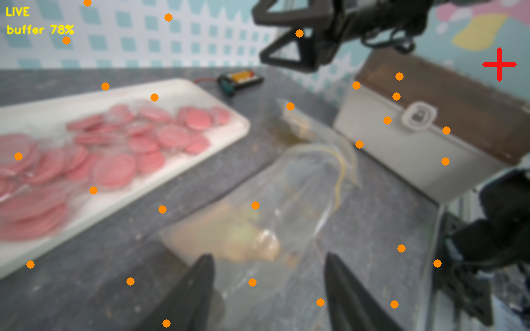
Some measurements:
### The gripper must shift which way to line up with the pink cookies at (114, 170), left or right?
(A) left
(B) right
A

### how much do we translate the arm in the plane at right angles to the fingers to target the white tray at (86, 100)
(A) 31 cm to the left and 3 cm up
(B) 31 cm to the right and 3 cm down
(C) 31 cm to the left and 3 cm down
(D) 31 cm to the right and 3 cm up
A

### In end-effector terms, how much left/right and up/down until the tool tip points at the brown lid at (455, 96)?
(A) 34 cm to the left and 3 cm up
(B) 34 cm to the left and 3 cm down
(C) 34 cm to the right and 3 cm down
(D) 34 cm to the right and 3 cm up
D

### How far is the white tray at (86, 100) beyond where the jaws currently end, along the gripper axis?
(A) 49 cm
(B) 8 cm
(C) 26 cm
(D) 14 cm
C

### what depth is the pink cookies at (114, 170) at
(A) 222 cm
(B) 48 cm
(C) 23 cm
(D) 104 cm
C

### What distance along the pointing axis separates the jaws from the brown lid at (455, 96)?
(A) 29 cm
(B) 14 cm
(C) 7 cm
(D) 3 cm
A

